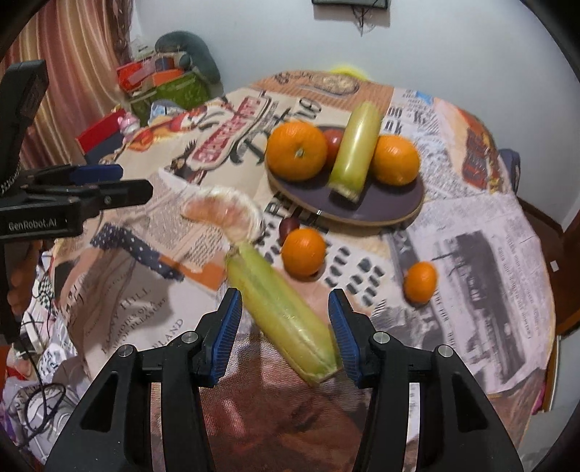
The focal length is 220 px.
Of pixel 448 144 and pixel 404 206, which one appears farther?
pixel 448 144

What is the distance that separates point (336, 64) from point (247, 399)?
1.434m

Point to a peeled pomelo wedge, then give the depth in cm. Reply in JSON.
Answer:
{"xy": [225, 212], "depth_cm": 21.6}

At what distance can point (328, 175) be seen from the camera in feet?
0.813

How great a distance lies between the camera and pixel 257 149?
29.3cm

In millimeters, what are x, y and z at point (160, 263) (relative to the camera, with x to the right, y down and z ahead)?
(-118, 22, 192)

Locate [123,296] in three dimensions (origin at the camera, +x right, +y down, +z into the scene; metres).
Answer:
(-0.141, 0.049, 0.157)

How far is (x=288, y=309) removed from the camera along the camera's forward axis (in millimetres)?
132

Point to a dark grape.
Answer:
(289, 225)

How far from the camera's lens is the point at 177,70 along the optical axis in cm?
105.6

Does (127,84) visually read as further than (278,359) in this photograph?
Yes

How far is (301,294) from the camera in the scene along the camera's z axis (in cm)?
17.2

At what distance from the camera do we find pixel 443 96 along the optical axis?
81.1cm

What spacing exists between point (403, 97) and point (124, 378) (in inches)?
25.34

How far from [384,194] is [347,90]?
391 millimetres

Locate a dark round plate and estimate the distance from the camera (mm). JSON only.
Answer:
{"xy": [384, 209], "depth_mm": 211}

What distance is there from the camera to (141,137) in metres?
0.337

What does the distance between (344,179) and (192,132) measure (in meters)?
0.288

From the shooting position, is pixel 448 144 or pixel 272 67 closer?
pixel 448 144

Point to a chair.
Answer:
(512,166)

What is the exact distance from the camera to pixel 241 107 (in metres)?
0.406

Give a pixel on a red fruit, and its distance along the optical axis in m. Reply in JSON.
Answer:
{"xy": [334, 140], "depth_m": 0.229}
